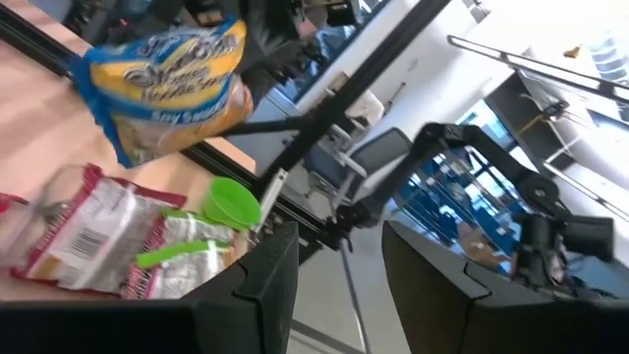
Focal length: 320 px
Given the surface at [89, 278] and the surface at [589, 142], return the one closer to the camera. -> The surface at [89, 278]
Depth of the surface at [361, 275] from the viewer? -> 2.84 meters
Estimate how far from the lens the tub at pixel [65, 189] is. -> 0.41 meters
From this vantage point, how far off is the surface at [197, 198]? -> 0.61 meters
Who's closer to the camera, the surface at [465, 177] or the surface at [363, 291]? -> The surface at [363, 291]
